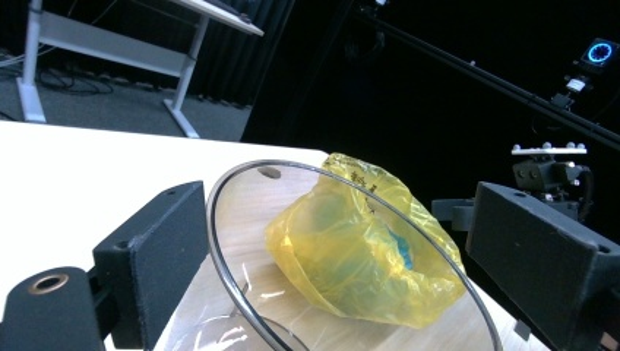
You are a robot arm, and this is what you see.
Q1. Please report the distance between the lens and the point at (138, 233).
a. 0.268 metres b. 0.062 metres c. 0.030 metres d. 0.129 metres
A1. b.

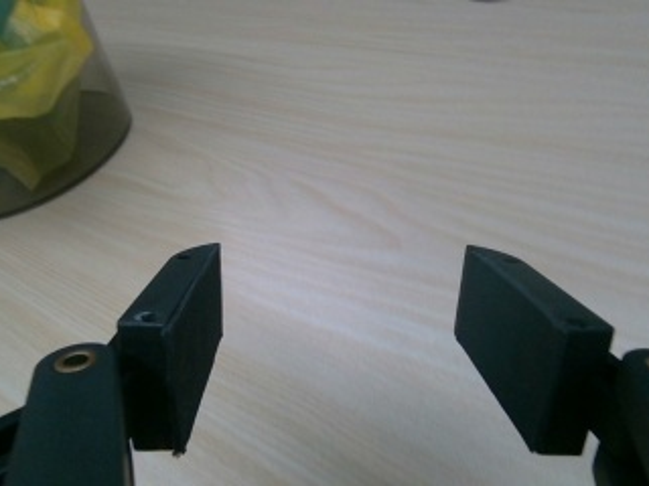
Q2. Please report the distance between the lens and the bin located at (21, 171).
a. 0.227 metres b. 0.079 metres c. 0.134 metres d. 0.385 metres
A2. a.

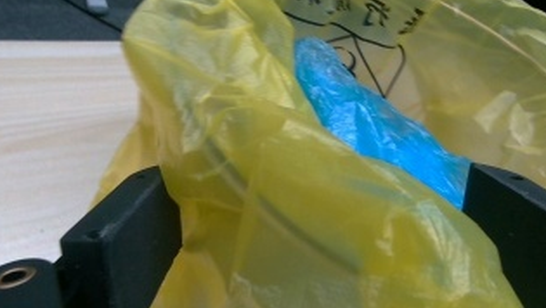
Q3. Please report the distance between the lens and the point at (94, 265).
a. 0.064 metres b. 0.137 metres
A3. a.

